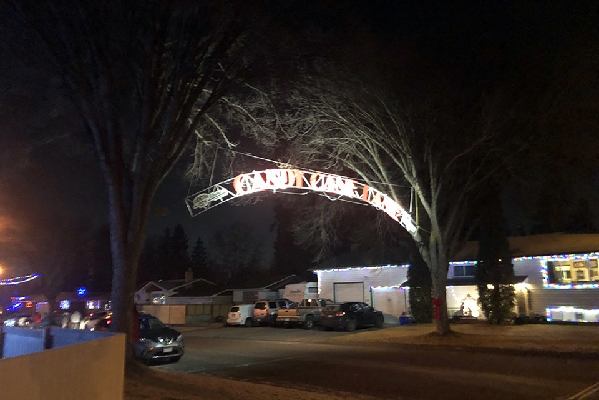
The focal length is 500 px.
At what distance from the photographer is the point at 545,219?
69.2ft

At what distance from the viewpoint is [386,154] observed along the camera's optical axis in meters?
21.9

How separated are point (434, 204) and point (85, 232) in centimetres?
5010

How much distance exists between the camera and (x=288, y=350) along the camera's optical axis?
1858 cm

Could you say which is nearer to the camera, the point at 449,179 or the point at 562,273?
the point at 449,179

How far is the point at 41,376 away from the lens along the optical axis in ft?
17.1

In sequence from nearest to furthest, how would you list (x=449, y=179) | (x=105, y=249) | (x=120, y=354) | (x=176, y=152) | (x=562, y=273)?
1. (x=120, y=354)
2. (x=176, y=152)
3. (x=449, y=179)
4. (x=562, y=273)
5. (x=105, y=249)

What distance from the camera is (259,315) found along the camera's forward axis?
3294 centimetres

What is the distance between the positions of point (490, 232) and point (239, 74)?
60.3ft

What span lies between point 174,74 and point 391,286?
76.1ft

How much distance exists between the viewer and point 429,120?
59.7ft

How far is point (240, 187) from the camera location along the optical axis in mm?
17078

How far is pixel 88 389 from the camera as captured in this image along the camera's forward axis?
6.10 m

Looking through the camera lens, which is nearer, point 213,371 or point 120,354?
point 120,354

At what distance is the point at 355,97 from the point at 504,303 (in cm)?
1476

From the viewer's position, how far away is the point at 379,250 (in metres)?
33.6

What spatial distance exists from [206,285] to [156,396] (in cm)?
4621

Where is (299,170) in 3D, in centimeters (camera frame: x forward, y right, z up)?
(1794, -1, 105)

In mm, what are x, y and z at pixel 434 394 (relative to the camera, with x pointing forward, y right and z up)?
(10164, 2768, -3982)

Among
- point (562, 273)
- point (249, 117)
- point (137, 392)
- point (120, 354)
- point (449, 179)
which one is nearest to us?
point (120, 354)

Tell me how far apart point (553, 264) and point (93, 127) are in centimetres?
2391

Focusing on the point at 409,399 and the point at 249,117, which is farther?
the point at 249,117

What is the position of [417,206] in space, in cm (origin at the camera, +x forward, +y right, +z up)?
(2250, 536, -30)
